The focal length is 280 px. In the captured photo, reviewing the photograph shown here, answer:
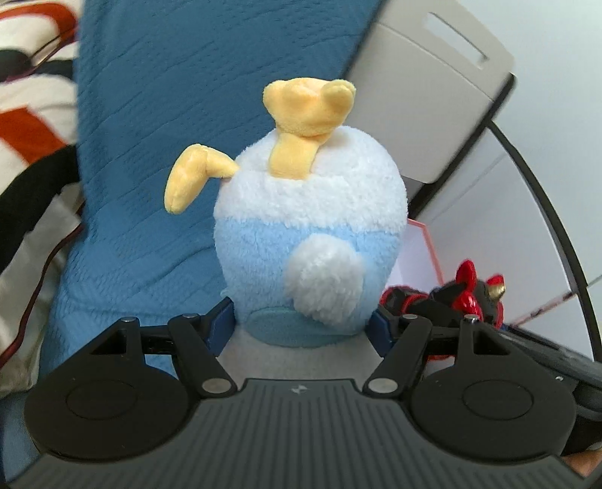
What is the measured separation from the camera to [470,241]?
630 mm

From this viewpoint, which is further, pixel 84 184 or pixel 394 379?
pixel 84 184

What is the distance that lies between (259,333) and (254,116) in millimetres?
327

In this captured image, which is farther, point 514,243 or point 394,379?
point 514,243

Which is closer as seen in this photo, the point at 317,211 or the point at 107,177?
the point at 317,211

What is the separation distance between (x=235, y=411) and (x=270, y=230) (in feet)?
0.223

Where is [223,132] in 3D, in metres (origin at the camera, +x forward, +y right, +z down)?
(0.369, -0.115, -0.174)

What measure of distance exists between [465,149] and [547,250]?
273mm

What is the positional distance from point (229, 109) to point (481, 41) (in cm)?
43.2

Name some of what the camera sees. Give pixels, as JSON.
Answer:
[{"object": "round blue-and-white plush duck", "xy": [312, 233]}]

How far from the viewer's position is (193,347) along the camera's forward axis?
84 mm

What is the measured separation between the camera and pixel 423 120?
0.440 meters

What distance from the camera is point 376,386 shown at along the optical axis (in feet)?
0.215

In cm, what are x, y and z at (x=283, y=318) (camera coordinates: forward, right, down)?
(11.3, -0.8, 2.5)

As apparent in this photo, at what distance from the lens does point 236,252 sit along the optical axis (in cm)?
11.4

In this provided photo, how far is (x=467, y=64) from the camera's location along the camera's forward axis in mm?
348

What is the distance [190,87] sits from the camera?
309 mm

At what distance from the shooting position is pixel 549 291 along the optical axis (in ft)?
1.310
